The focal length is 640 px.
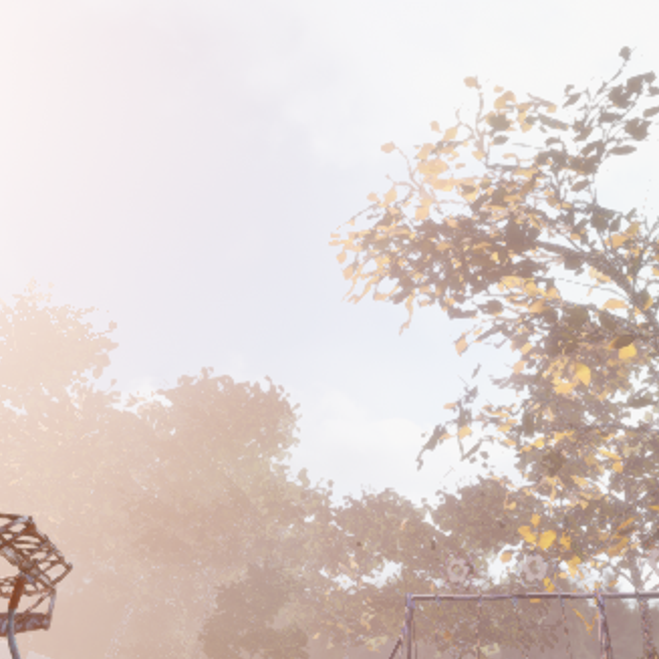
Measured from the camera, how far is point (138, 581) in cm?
7859

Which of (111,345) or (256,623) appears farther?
(111,345)

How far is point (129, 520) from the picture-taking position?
195 feet

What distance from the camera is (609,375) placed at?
167 feet

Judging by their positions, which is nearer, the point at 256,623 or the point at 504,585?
the point at 256,623

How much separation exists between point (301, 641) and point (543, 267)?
29.8 meters

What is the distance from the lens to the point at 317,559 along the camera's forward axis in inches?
2473

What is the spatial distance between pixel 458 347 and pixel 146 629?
150 feet

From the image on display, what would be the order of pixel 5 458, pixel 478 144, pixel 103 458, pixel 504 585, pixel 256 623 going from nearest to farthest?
pixel 478 144 < pixel 256 623 < pixel 504 585 < pixel 5 458 < pixel 103 458

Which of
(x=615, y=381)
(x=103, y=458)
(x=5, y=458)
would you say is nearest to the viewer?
(x=615, y=381)

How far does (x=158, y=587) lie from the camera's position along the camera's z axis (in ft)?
249

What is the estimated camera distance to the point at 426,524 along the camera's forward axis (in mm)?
56013

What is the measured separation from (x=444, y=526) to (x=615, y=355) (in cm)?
2054

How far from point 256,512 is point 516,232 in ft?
125

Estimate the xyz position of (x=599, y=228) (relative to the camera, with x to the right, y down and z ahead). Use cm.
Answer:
(1084, -408, 2497)

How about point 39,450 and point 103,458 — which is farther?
point 103,458

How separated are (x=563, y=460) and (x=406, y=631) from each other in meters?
14.8

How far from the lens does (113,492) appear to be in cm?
6888

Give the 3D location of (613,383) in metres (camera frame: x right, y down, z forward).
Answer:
(22.82, 4.20, 50.59)

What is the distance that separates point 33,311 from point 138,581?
34.8 meters

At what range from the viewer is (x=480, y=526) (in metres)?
56.4

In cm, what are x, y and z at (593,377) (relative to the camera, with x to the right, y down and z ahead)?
(2144, 375, 5117)

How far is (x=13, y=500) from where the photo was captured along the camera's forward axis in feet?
200
